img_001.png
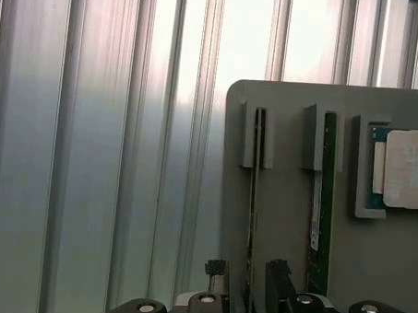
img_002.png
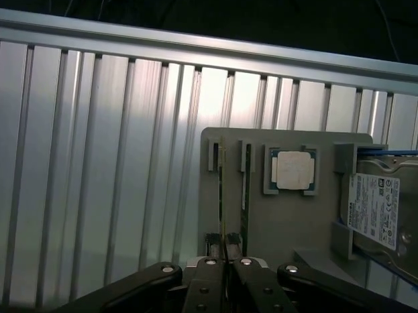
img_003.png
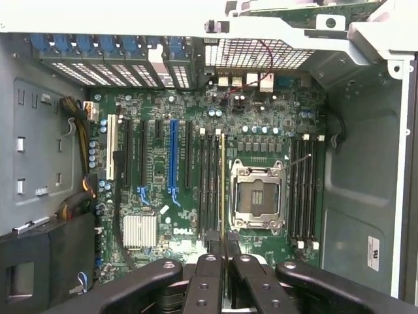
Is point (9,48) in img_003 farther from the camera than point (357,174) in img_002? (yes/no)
No
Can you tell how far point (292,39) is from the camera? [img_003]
Around 0.213 metres
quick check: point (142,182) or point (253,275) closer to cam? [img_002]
Point (253,275)
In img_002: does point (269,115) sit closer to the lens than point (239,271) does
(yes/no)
No
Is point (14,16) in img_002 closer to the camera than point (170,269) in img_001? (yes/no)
No
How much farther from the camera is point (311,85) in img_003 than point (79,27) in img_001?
0.114 metres
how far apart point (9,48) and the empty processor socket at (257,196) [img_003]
Around 0.307 metres
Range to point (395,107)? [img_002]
Around 0.328 metres
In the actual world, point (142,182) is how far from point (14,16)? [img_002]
Around 0.248 metres
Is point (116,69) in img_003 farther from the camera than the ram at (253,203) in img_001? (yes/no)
Yes
